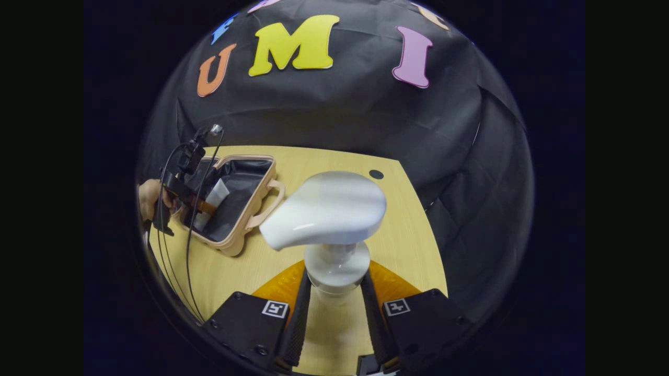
How far is the spot at pixel x=322, y=106 from where the picture was taken in meters? Return JSON.
Answer: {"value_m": 0.525}
Say the depth of the spot at pixel x=330, y=121. (in meters) Return JSON.
Answer: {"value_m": 0.575}
What distance separates the spot at pixel x=454, y=278 from the camera in meters? Return JSON.
Answer: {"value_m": 0.660}
How far off is the spot at pixel x=413, y=161 from the spot at pixel x=330, y=121 in meters? Return JSON.
Answer: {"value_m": 0.421}
Say the depth of the spot at pixel x=413, y=161. (in meters) Return JSON.
Answer: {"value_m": 0.689}
Range to the spot at pixel x=289, y=251 in meters? Return JSON.
Answer: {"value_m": 0.335}
Depth reading at the spot at pixel x=362, y=222 in meters? Return JSON.
Answer: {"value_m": 0.065}
Report the depth value at the spot at pixel x=359, y=187. (in meters) Return JSON.
Answer: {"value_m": 0.080}
